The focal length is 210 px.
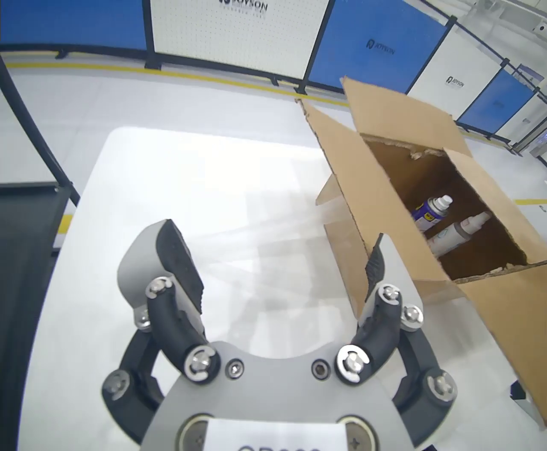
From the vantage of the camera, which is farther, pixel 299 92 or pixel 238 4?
pixel 299 92

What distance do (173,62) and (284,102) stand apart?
3.788 feet

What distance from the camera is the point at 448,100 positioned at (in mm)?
2723

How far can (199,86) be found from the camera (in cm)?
185.5

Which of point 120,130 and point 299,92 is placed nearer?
point 120,130

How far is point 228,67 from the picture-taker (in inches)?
79.64

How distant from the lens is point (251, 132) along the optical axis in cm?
161.5

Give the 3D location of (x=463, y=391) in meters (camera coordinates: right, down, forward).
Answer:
(0.293, 0.262, 0.287)

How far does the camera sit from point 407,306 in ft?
0.270

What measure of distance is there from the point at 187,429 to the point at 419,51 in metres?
3.334

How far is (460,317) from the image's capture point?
363 millimetres

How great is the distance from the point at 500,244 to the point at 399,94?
330 millimetres

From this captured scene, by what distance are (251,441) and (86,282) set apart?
30.4cm

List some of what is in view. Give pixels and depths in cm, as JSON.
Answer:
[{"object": "white bottle", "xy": [459, 232], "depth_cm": 34.4}, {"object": "blue-labelled can", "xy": [431, 211], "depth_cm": 36.3}]

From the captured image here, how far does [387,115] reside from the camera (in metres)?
0.337

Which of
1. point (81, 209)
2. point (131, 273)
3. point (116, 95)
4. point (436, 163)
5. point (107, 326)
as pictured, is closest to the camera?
point (131, 273)

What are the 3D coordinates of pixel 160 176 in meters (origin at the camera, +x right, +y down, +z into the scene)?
(-0.214, -0.090, 0.363)

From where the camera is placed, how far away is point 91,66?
1.652 m
